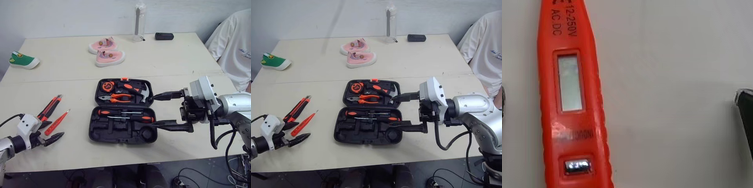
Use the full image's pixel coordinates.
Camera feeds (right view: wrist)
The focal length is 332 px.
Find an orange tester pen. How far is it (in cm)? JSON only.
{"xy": [574, 127], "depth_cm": 8.8}
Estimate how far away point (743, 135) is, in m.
0.102
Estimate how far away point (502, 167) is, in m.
0.095
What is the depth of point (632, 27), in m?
0.111
